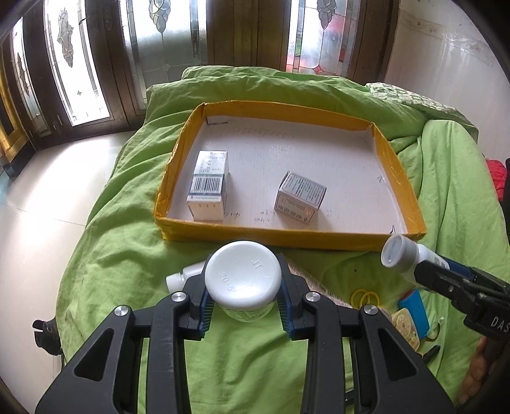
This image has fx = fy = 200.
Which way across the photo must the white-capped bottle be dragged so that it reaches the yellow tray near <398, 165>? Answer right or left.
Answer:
Right.
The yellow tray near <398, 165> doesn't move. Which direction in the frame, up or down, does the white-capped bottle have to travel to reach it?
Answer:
Up.
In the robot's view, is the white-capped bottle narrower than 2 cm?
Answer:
No.
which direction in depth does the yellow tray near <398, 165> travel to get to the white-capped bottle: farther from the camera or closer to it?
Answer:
Closer.
